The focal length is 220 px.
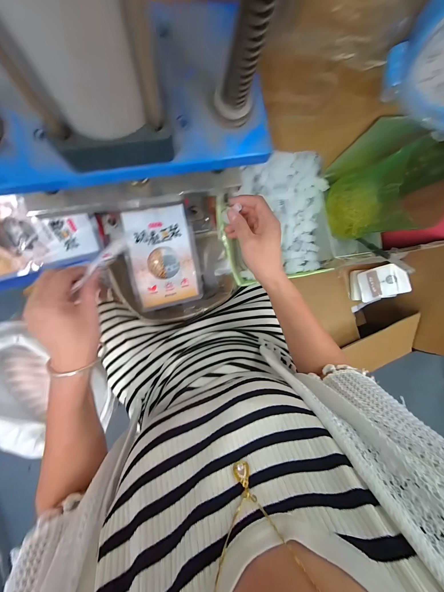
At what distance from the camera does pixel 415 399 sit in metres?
1.164

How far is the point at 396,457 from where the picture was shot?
17.2 cm

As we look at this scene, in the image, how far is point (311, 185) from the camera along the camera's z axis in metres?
0.372

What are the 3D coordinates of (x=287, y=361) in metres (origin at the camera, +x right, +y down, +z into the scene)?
(0.133, 0.133, 0.451)

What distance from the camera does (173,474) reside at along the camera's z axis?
19.9cm

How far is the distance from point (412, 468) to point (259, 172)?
0.403m

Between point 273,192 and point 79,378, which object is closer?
point 79,378

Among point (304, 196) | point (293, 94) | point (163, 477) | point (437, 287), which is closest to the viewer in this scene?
point (163, 477)

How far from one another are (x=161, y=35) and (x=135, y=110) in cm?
9.8

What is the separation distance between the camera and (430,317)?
0.902 m

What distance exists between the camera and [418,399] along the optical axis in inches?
45.89

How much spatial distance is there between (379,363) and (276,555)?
123.9 cm

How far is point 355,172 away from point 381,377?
47.89 inches

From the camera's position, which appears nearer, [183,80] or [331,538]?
[331,538]

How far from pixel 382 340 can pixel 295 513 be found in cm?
114.6

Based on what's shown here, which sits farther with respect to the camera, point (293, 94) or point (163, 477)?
point (293, 94)

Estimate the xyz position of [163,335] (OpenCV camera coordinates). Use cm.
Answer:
(-13.5, 9.1, 50.9)

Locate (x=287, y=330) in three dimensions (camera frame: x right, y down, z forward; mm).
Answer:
(109, 57, 367)

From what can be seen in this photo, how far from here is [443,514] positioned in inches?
5.60

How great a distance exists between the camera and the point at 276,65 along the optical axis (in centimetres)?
20.4

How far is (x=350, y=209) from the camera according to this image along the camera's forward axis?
378mm

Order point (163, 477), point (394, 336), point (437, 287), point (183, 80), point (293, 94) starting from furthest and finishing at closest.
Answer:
point (394, 336) > point (437, 287) > point (293, 94) > point (163, 477) > point (183, 80)

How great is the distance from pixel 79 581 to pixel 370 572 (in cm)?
20.2
